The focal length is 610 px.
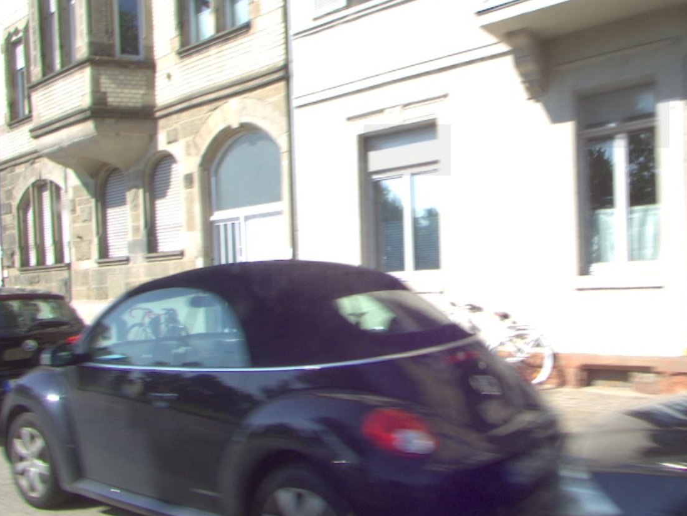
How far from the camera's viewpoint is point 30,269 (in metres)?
16.1

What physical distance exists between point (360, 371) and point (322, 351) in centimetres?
21

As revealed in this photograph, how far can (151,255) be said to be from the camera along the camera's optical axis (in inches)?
494

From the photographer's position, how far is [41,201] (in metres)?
16.0

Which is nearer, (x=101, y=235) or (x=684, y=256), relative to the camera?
(x=684, y=256)

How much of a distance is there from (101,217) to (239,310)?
461 inches

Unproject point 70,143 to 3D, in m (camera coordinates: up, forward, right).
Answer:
(2.07, 12.98, -5.15)

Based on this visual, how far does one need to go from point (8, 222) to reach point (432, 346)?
651 inches

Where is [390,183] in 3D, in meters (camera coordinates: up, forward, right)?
(1.01, 8.77, 0.69)

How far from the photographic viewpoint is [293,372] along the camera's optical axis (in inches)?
112

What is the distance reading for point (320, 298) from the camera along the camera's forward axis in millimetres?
3149

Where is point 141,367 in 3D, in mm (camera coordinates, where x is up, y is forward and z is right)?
(-573, 3479, -1059)

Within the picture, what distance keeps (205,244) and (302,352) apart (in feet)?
28.9

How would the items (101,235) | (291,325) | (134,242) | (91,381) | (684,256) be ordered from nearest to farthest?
(291,325) → (91,381) → (684,256) → (134,242) → (101,235)

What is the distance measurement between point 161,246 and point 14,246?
6.24m

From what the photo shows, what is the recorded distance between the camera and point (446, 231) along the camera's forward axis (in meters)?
7.87

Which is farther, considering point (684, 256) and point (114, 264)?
point (114, 264)

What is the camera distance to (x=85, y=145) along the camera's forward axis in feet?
41.7

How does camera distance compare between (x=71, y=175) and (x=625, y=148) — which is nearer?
(x=625, y=148)

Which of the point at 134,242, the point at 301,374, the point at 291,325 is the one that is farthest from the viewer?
the point at 134,242

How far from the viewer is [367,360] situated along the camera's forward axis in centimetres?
282

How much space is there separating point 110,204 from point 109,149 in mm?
1815

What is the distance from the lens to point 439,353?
2953 millimetres
